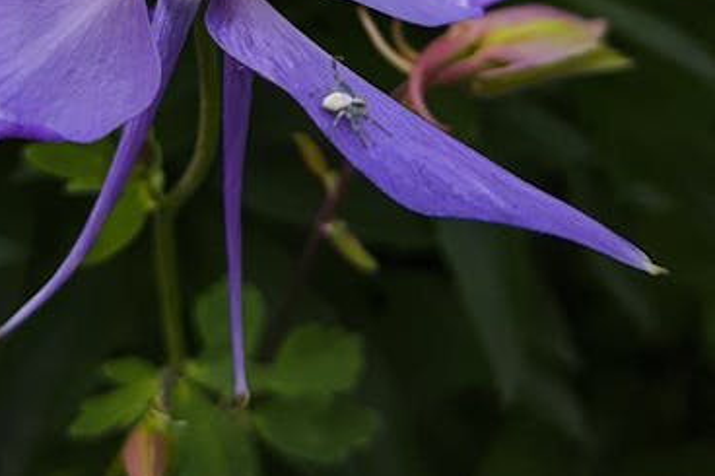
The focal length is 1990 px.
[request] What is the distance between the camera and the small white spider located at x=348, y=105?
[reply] About 6.2 inches
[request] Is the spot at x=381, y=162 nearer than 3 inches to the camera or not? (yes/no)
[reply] No
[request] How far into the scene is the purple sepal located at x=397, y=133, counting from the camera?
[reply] About 6.2 inches
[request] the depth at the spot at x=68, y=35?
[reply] About 6.2 inches
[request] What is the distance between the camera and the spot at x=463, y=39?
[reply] About 7.4 inches
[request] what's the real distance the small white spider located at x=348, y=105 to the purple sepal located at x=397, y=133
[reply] About 0.2 inches
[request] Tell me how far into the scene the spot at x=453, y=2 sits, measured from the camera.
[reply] About 7.1 inches
